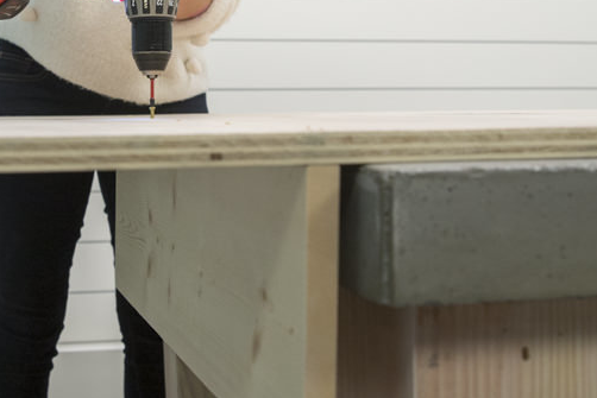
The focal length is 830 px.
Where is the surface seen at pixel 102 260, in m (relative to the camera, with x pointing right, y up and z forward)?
(-0.48, -0.15, 2.03)

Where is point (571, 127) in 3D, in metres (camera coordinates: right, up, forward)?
(0.19, 0.05, 0.62)

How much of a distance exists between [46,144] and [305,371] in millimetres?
219

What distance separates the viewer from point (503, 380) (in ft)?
2.03

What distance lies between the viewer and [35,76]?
113 centimetres

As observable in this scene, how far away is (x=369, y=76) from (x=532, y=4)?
0.50 meters

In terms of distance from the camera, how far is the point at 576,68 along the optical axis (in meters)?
2.38

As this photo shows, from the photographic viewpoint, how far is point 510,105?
234cm

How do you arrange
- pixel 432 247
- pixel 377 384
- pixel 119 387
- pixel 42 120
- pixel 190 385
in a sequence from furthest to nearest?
pixel 119 387
pixel 190 385
pixel 42 120
pixel 377 384
pixel 432 247

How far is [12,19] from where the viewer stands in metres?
1.14

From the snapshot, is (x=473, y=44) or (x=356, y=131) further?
(x=473, y=44)

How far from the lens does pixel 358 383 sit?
0.67 metres

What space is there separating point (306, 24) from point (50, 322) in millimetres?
1205

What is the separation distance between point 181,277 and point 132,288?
0.25 m

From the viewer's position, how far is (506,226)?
22.7 inches

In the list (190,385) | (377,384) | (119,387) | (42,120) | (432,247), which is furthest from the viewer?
(119,387)

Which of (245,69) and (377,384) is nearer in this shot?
(377,384)

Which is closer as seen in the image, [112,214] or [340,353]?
[340,353]

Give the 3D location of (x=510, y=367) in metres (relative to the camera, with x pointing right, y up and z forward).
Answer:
(0.14, -0.11, 0.62)

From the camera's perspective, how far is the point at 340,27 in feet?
7.07

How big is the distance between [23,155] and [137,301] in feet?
1.80

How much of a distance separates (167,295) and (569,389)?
0.40 metres

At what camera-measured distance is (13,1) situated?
0.95 metres
